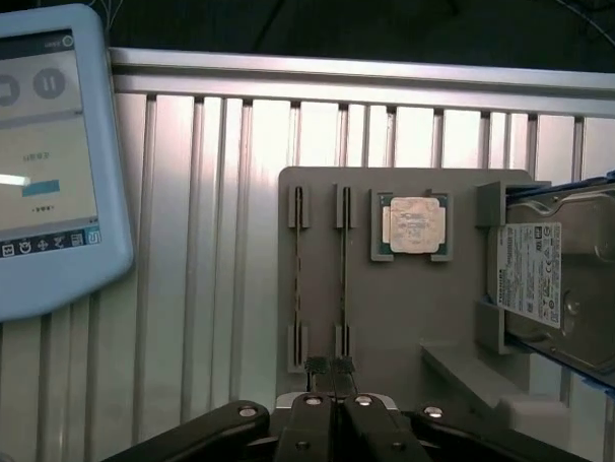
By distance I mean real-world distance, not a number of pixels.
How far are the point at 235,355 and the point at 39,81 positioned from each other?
262 millimetres

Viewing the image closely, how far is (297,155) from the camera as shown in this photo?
0.332m

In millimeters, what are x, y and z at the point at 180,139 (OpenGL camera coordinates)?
(-105, 76, -329)

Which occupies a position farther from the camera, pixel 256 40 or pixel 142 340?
pixel 256 40

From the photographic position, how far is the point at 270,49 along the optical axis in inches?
45.21

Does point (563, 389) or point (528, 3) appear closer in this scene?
point (563, 389)

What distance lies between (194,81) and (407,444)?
0.322m

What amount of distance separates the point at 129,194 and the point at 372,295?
0.216 meters

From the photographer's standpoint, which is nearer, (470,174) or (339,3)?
(470,174)

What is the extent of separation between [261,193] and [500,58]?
3.738 feet

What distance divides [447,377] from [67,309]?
30.1 cm

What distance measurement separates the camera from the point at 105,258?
29.2 centimetres

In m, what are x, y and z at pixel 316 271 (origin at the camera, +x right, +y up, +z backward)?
(0.007, -0.033, -0.323)

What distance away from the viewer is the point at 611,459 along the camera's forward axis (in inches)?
13.24

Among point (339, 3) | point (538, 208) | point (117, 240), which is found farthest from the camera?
point (339, 3)

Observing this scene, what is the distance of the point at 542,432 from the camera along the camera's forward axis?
0.189 m

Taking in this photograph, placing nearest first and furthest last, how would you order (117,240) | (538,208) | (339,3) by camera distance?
(538,208) < (117,240) < (339,3)

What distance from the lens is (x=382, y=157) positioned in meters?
0.334

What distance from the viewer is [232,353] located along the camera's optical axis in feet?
1.072

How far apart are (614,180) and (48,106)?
0.369 m

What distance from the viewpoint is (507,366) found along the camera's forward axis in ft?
1.069

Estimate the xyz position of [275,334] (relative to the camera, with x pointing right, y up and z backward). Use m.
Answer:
(-0.026, -0.085, -0.326)

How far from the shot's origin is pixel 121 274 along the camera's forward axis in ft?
0.972
